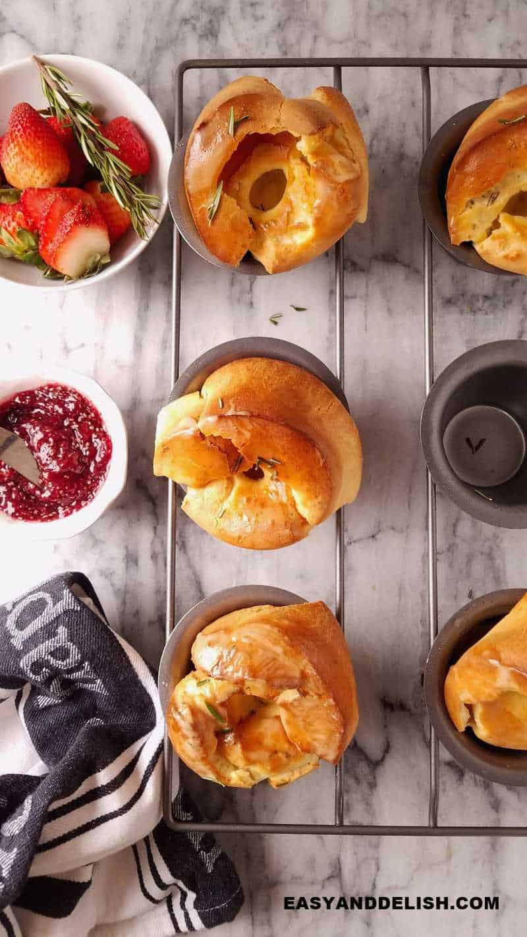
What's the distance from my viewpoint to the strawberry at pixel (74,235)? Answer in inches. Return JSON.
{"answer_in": 22.5}
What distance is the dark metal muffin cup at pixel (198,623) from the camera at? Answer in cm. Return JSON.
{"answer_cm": 55.0}
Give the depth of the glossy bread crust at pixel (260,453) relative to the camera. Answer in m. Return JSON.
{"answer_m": 0.516}
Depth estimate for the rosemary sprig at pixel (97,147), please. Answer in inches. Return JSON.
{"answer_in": 22.8}
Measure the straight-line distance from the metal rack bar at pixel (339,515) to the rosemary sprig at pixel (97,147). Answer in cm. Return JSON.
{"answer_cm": 21.0}
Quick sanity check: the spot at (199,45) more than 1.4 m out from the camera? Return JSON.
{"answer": false}
